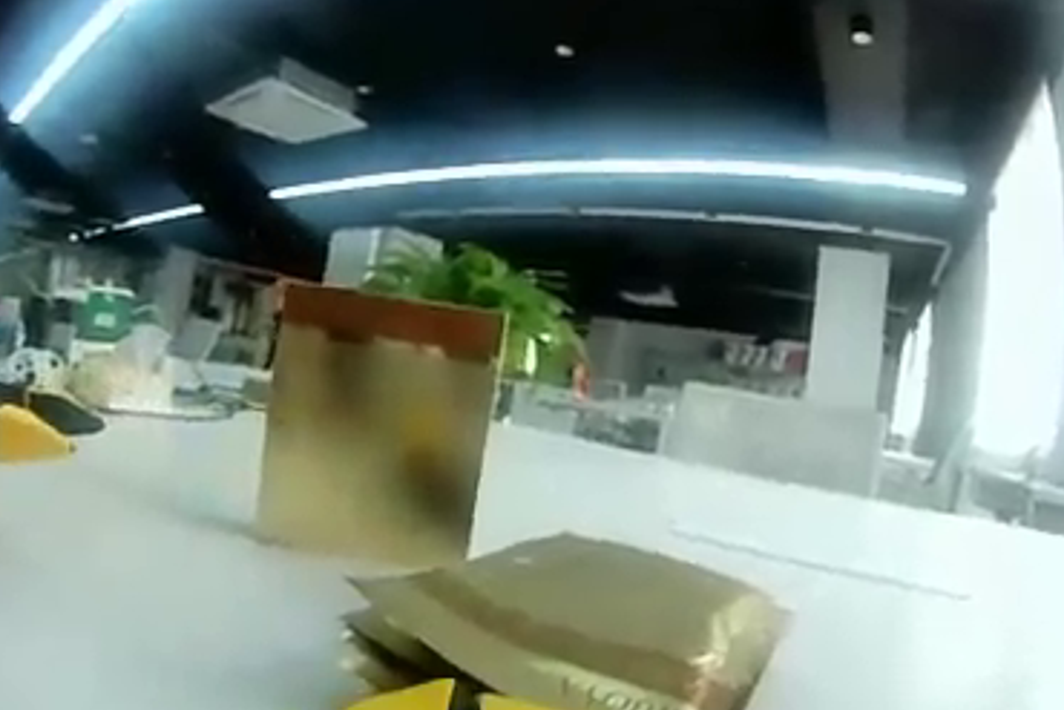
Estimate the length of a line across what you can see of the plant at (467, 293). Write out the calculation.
Real span ~ 33.8 cm
Opposite edges: (399, 252), (577, 359)
Span in the image = sqrt((577 - 399)**2 + (359 - 252)**2) = 208 px
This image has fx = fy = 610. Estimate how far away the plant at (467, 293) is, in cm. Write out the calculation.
Depth = focal length * real span / span in the image = 610 * 33.8 / 208 = 99.1 cm
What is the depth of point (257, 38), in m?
3.131
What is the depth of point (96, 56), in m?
3.120
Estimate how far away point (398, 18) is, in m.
2.927
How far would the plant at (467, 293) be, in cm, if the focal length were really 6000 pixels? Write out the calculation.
Depth = focal length * real span / span in the image = 6000 * 33.8 / 208 = 975.0 cm
